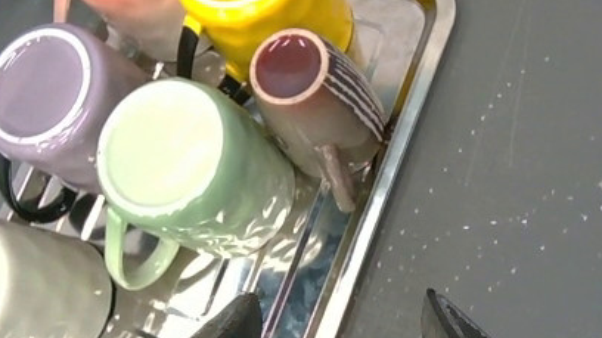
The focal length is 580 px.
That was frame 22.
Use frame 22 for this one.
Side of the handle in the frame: left.
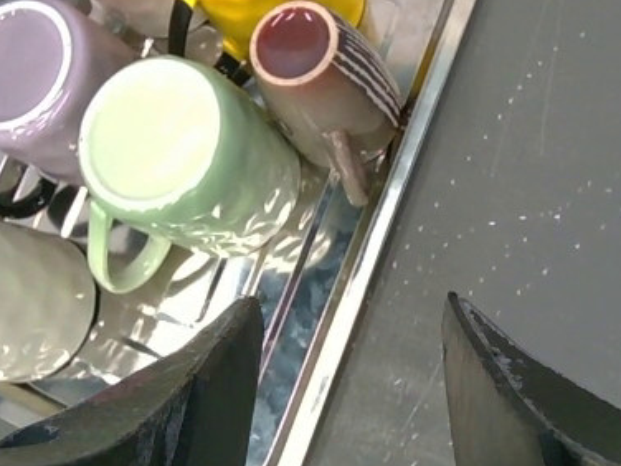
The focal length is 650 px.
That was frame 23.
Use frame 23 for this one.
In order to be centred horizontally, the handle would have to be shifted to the right.
